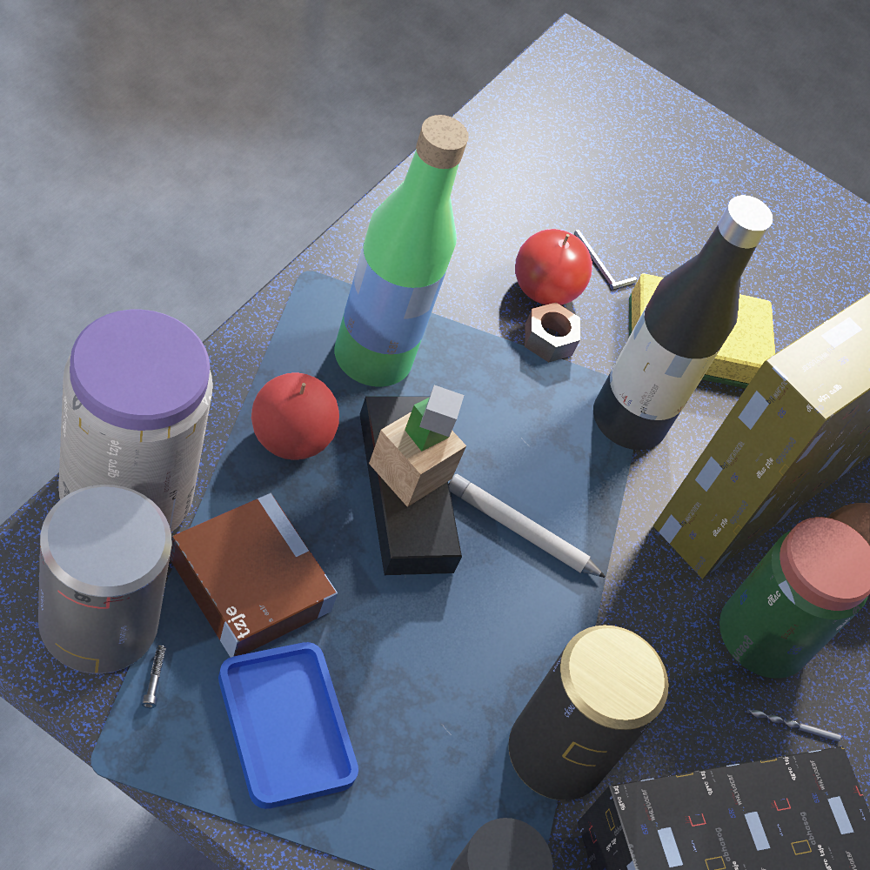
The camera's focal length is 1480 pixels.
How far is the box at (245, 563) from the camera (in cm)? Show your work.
Actual span ≈ 8.9 cm
Endpoints: (216, 516), (288, 632)
Span in the image = √((288 − 216)² + (632 − 516)²) = 137 px
Distance from the camera = focal length × actual span ÷ span in the image = 1480 × 8.9 ÷ 137 = 96.1 cm
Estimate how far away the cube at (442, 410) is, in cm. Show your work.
Actual span ≈ 2.9 cm
Endpoints: (435, 432), (449, 390)
Span in the image = √((449 − 435)² + (432 − 390)²) = 44 px
Distance from the camera = focal length × actual span ÷ span in the image = 1480 × 2.9 ÷ 44 = 97.5 cm
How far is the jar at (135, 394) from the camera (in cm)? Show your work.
Actual span ≈ 10.8 cm
Endpoints: (119, 485), (151, 310)
Span in the image = √((151 − 119)² + (485 − 310)²) = 178 px
Distance from the camera = focal length × actual span ÷ span in the image = 1480 × 10.8 ÷ 178 = 89.8 cm
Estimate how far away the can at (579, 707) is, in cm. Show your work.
Actual span ≈ 6.3 cm
Endpoints: (543, 680), (630, 746)
Span in the image = √((630 − 543)² + (746 − 680)²) = 109 px
Distance from the camera = focal length × actual span ÷ span in the image = 1480 × 6.3 ÷ 109 = 85.5 cm
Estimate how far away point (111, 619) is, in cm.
85.5
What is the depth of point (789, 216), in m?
1.30
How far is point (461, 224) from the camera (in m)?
1.21
